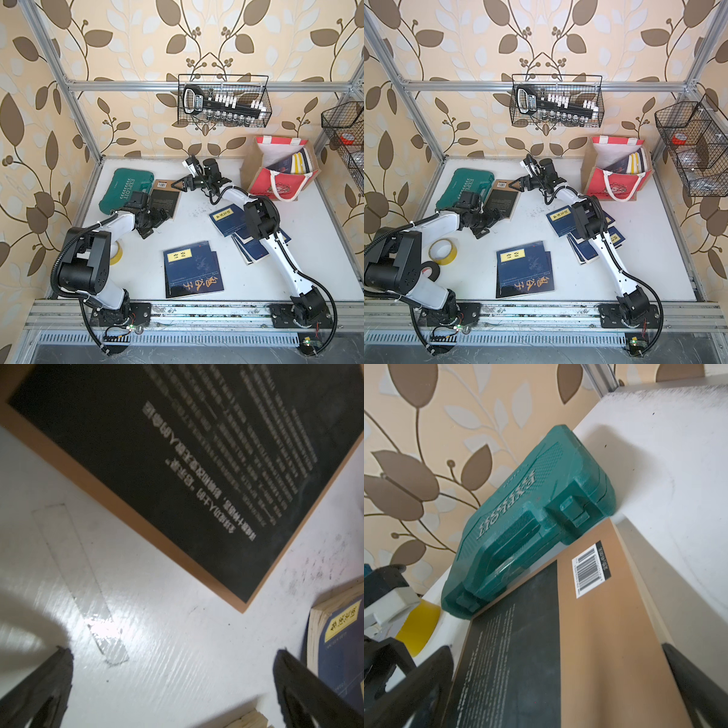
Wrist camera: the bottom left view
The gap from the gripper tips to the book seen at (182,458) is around 3.4 in.
